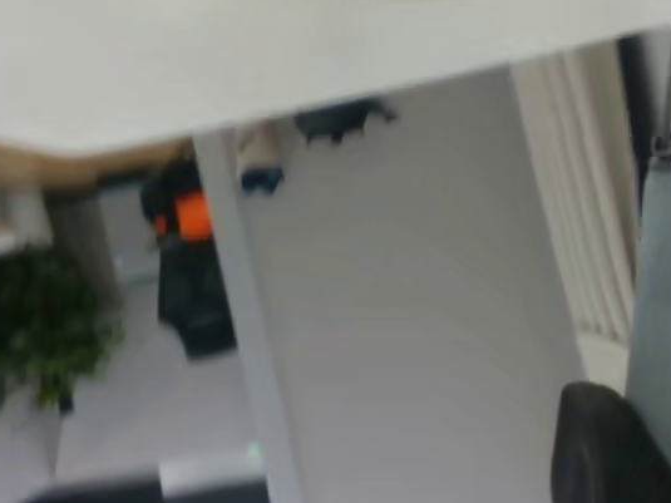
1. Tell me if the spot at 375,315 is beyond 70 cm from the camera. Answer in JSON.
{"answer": true}
